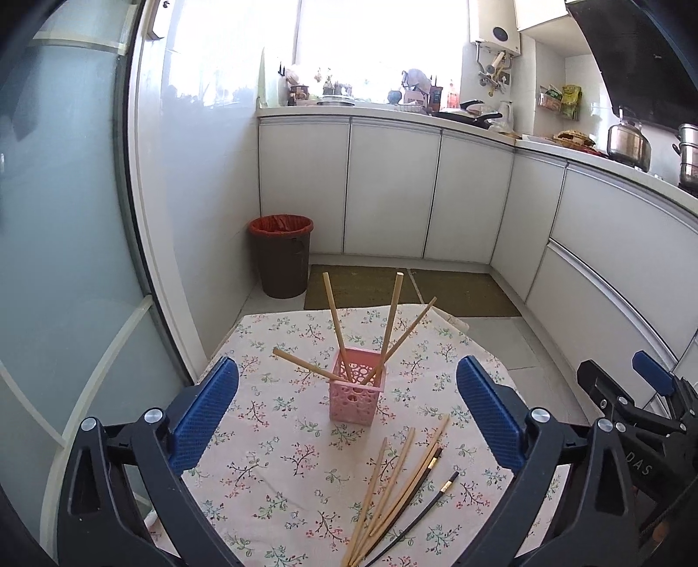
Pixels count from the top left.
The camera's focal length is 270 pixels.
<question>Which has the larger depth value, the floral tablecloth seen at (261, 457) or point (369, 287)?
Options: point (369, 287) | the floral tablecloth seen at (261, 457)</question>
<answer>point (369, 287)</answer>
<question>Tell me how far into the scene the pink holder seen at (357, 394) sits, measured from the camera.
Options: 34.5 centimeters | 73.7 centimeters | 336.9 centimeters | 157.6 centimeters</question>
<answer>34.5 centimeters</answer>
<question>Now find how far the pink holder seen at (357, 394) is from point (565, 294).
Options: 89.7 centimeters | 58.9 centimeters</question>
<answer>89.7 centimeters</answer>
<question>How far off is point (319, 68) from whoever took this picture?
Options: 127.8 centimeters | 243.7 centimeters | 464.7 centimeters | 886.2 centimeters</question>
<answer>127.8 centimeters</answer>
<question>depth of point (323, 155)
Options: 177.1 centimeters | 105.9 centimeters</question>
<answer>105.9 centimeters</answer>
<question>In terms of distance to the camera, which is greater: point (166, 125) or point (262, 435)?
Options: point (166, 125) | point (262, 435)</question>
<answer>point (166, 125)</answer>
